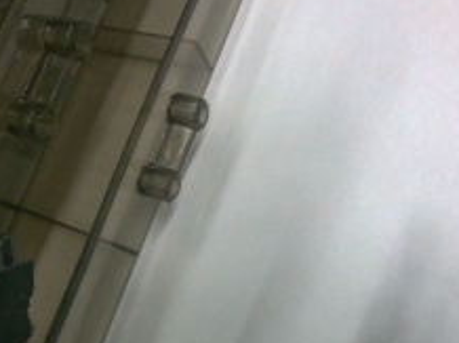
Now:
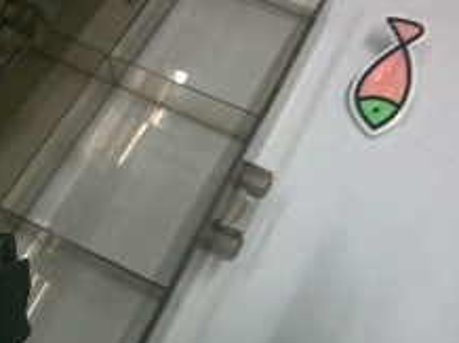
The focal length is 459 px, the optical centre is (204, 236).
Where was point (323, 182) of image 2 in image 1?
[450, 143]
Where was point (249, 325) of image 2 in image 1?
[370, 333]
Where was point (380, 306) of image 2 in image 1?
out of view
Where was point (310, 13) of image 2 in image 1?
out of view
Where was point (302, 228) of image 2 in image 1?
[426, 208]
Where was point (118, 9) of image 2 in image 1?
out of view
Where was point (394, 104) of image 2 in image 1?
out of view
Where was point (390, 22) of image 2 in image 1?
out of view
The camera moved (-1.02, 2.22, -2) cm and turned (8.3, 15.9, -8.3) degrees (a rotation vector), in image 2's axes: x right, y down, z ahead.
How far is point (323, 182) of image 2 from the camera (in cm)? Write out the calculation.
In image 1: (450, 143)
Lens distortion: small
With the camera's turn undone = (450, 143) rotated by (-8.3, -15.9, 8.3) degrees = (307, 240)
Parallax in y = 240 − 182 = 58 px
Pixels from centre = 240 − 236 = 4 px
Depth = (focal length × move down − pixels from centre × move ahead) ÷ parallax = (459 × 2.22 − 4 × (-2)) ÷ 58 = (1018.98 − (-8)) ÷ 58 = 1026.98 ÷ 58 = 17.7 cm
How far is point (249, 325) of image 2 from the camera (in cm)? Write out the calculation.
In image 1: (370, 333)
Lens distortion: small
With the camera's turn undone = (370, 333) rotated by (-8.3, -15.9, 8.3) degrees = (220, 412)
Parallax in y = 412 − 325 = 87 px
Pixels from centre = 412 − 236 = 176 px
Depth = (focal length × move down − pixels from centre × move ahead) ÷ parallax = (459 × 2.22 − 176 × (-2)) ÷ 87 = (1018.98 − (-352)) ÷ 87 = 1370.98 ÷ 87 = 15.8 cm
